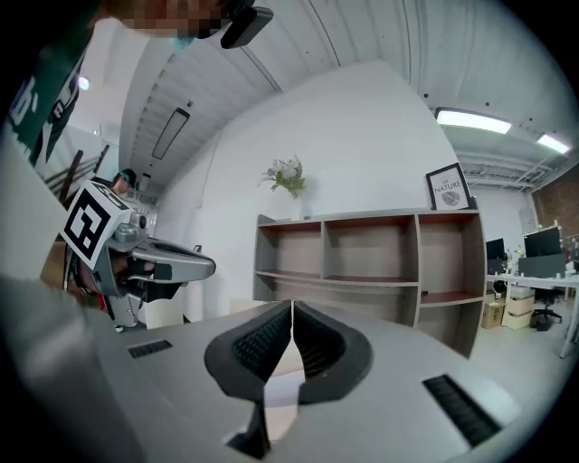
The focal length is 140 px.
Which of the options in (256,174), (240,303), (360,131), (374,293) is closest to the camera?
(374,293)

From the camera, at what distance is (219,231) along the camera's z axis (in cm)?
109.7

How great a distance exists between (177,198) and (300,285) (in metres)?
2.660

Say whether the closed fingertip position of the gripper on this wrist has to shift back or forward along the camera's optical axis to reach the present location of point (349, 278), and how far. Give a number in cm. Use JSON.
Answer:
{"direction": "forward", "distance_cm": 37.5}

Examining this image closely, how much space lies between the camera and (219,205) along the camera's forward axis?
1177mm

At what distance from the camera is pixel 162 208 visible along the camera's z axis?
108.91 inches

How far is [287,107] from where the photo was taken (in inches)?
39.63

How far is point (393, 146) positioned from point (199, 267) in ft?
2.942

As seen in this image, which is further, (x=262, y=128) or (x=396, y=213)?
(x=262, y=128)

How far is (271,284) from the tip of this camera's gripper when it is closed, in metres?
0.654

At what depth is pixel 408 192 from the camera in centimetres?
47.6

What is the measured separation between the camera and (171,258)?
136 millimetres

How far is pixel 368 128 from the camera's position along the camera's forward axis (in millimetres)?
606

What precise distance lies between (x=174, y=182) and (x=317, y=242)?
12.131 feet

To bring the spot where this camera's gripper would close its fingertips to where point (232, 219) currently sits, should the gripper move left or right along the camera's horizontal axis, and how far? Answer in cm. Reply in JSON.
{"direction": "left", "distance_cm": 44.7}

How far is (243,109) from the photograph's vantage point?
1.499 m

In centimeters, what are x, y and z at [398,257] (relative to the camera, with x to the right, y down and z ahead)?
(43.6, 9.4, 45.9)

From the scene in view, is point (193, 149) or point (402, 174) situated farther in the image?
point (193, 149)

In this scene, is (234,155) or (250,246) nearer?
(250,246)

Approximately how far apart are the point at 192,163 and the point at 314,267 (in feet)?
9.131

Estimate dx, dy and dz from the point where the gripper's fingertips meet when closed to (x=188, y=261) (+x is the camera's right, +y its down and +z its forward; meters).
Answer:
(-0.122, -0.017, 0.043)

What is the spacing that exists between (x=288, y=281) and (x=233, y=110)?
8.085 ft

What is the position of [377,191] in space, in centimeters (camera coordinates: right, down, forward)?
(40.2, -19.4, 54.6)

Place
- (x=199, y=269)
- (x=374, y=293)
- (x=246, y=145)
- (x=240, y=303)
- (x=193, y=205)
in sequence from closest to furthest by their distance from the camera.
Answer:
(x=199, y=269) → (x=374, y=293) → (x=240, y=303) → (x=246, y=145) → (x=193, y=205)

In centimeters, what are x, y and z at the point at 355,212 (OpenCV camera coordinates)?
(29.8, -9.9, 58.3)

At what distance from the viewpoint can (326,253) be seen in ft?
1.676

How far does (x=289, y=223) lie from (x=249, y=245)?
417 mm
